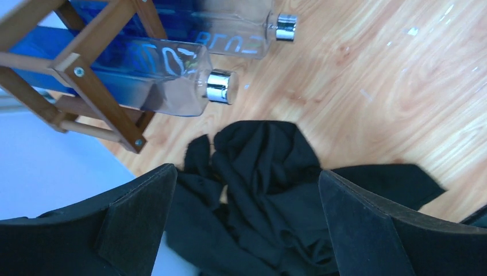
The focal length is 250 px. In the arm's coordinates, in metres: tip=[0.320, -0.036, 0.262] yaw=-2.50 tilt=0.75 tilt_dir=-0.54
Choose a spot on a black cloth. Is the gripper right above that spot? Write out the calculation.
Black cloth: at (259, 235)
Going straight down, the gripper lands at: (304, 124)
Error right in the picture ≈ -0.050 m
Error up in the picture ≈ -0.166 m
Picture right, in the arm's axes = (cos(yaw), sin(yaw)) = (cos(-2.50), sin(-2.50)) = (-0.801, -0.598)
Picture up, in the arm's axes = (-sin(yaw), cos(yaw)) = (0.598, -0.801)
Move = error right × picture right + error up × picture up = -0.050 × (-0.801, -0.598) + (-0.166) × (0.598, -0.801) = (-0.059, 0.163) m
New position = tip + move = (0.320, -0.036) + (-0.059, 0.163) = (0.261, 0.127) m
Distance to move = √((-0.059)² + 0.163²) = 0.173 m
Lined up (within 0.02 m)? 0.173 ≥ 0.02, so no
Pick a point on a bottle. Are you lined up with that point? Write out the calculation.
Bottle: at (158, 75)
Going straight down, the gripper lands at: (304, 124)
Error right in the picture ≈ -0.121 m
Error up in the picture ≈ 0.063 m
Picture right, in the arm's axes = (cos(yaw), sin(yaw)) = (cos(-2.50), sin(-2.50)) = (-0.801, -0.598)
Picture up, in the arm's axes = (-sin(yaw), cos(yaw)) = (0.598, -0.801)
Move = error right × picture right + error up × picture up = -0.121 × (-0.801, -0.598) + 0.063 × (0.598, -0.801) = (0.135, 0.022) m
New position = tip + move = (0.320, -0.036) + (0.135, 0.022) = (0.455, -0.014) m
Distance to move = √(0.135² + 0.022²) = 0.137 m
Lined up (within 0.02 m)? 0.137 ≥ 0.02, so no
